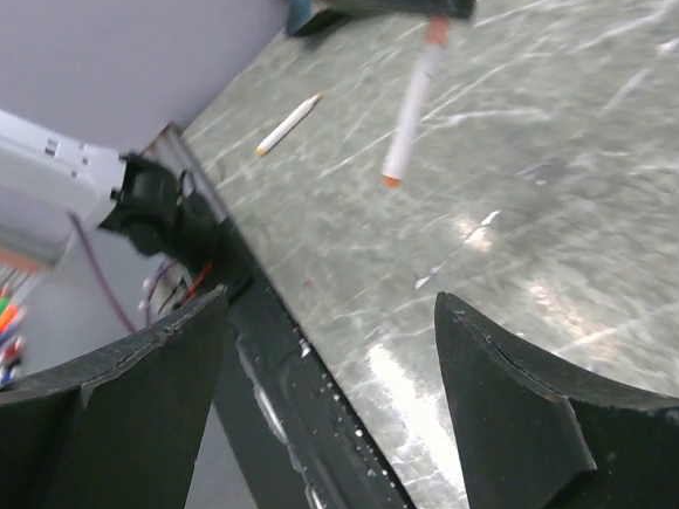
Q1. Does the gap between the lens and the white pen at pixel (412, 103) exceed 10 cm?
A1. yep

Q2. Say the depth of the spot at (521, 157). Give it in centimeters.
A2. approximately 42.0 cm

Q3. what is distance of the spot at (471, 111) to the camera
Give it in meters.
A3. approximately 0.471 m

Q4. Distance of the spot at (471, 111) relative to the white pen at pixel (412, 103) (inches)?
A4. approximately 8.3 in

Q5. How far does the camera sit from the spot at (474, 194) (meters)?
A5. approximately 0.430 m

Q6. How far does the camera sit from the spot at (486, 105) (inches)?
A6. approximately 18.3 in

